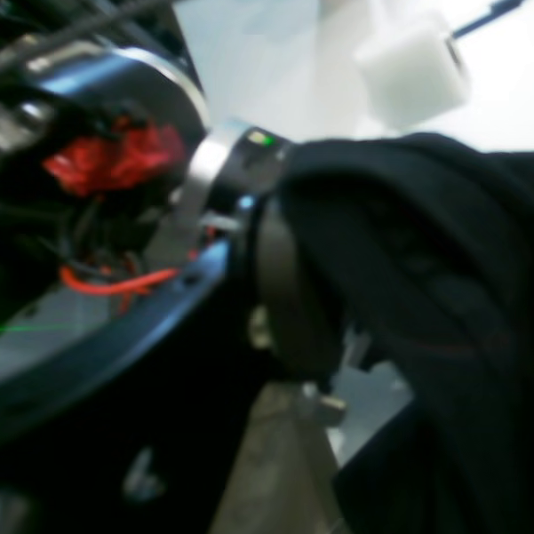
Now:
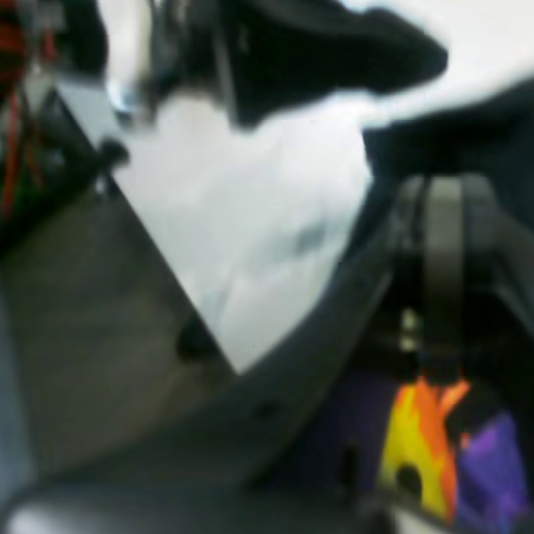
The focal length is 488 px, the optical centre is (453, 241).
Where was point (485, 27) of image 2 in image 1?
out of view
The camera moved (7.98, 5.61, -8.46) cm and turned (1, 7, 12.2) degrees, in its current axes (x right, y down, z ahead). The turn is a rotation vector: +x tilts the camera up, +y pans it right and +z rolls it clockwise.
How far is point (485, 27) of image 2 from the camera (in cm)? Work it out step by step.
In image 1: out of view, so can't triangulate
Depth ≈ 33.5 cm
